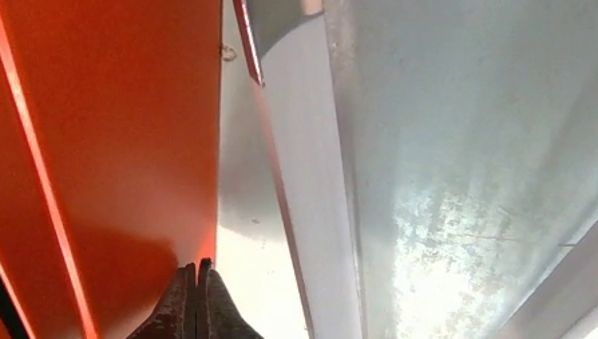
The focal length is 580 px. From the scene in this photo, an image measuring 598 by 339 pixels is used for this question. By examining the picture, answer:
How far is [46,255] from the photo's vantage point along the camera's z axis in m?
0.095

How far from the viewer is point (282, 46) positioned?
0.338 feet

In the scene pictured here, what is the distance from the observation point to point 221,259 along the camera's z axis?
0.542 ft

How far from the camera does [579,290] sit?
11.4 centimetres

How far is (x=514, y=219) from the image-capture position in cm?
11.1

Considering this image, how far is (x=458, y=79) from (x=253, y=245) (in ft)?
0.242

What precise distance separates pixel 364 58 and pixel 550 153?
0.033m

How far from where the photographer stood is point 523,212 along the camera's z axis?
10.9 cm

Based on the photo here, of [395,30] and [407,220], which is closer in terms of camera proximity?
[395,30]

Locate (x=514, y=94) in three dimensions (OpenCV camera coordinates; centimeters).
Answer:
(3.3, -1.1, 9.7)

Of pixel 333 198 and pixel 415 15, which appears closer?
pixel 415 15

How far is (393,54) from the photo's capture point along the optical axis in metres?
0.101

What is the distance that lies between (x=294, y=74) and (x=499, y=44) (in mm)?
33

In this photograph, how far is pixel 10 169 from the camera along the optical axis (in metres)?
0.080

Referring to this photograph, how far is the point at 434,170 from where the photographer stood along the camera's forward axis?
11.2 cm

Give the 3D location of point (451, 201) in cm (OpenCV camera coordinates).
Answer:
(2.8, 0.6, 11.5)

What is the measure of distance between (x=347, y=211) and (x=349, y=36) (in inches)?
1.60

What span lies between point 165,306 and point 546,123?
0.239ft

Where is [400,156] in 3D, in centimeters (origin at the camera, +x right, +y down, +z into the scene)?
(1.8, -0.2, 11.4)

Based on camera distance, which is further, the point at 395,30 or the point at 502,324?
the point at 502,324
